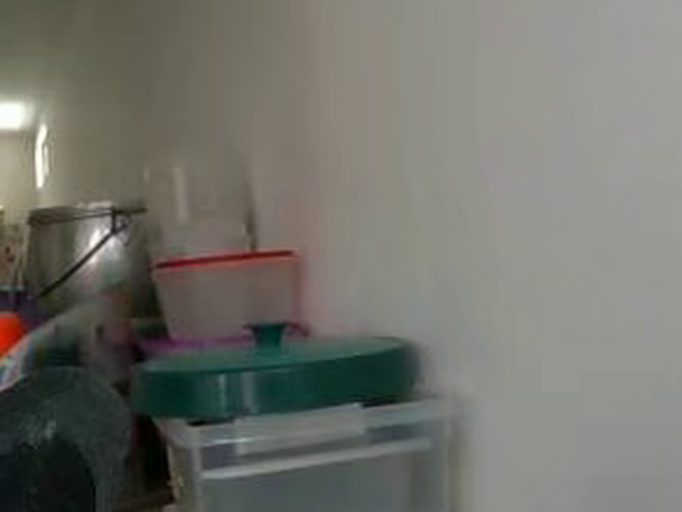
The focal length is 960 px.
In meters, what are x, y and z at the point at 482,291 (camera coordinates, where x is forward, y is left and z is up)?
(0.883, -0.133, -0.033)

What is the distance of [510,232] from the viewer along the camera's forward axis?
0.84 meters

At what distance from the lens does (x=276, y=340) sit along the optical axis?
994 mm

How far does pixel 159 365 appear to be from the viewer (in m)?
0.97

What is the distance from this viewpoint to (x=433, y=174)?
95.9 centimetres

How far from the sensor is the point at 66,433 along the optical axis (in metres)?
0.08

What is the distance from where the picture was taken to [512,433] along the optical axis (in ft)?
2.77

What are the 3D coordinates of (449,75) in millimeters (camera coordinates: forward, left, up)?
(927, -107, 174)

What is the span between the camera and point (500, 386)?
85.8cm

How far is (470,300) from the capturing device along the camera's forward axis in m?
0.90

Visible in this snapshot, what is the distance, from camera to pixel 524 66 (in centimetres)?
82.0

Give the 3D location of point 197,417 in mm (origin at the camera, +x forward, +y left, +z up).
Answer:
(926, 138, -158)
